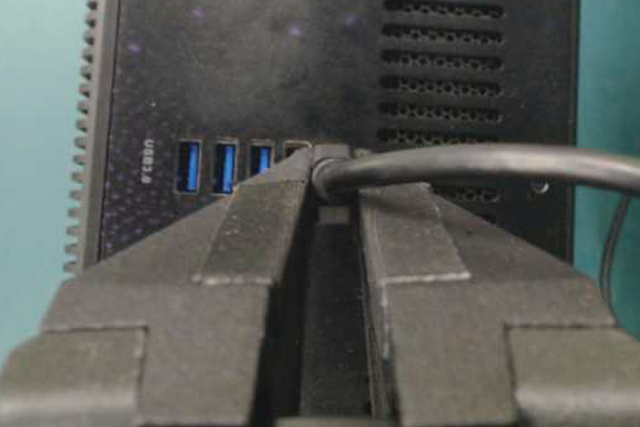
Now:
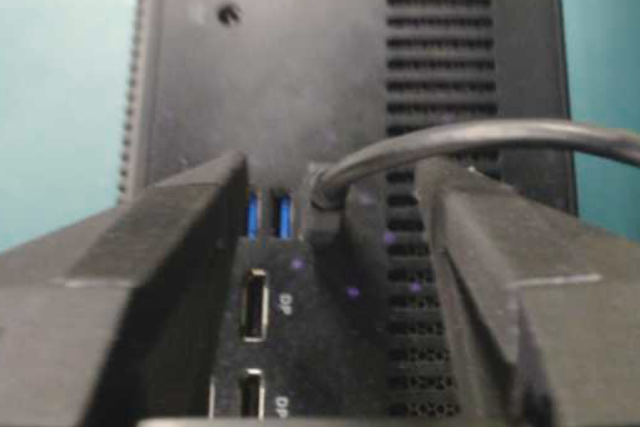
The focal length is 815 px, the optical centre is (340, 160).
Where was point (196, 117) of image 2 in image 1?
[166, 52]
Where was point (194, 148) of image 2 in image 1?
[164, 89]
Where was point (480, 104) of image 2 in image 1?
[483, 56]
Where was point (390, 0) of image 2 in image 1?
out of view
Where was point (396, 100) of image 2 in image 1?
[392, 47]
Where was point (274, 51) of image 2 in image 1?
out of view
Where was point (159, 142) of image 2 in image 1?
[124, 79]
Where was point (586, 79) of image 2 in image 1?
out of view
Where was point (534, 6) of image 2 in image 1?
out of view
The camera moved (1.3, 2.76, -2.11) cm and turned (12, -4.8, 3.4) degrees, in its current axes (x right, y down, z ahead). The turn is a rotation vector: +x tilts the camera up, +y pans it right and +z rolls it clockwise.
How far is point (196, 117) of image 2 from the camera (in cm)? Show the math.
Match in image 1: (166, 52)
Lens distortion: small
With the camera's turn undone = (166, 52) rotated by (-12, 4.8, -3.4) degrees = (236, 232)
Disparity in y = 232 - 117 = 115 px
Pixels from centre = 232 - 160 = 72 px
Depth = (focal length × move down - pixels from centre × move ahead) / disparity = (815 × 2.76 - 72 × (-2.11)) / 115 = (2249.4 - (-151.92)) / 115 = 2401.32 / 115 = 20.9 cm
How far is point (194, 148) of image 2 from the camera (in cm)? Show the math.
Match in image 1: (164, 89)
Lens distortion: small
With the camera's turn undone = (164, 89) rotated by (-12, 4.8, -3.4) degrees = (235, 269)
Disparity in y = 269 - 148 = 121 px
Pixels from centre = 269 - 160 = 109 px
Depth = (focal length × move down - pixels from centre × move ahead) / disparity = (815 × 2.76 - 109 × (-2.11)) / 121 = (2249.4 - (-229.99)) / 121 = 2479.39 / 121 = 20.5 cm
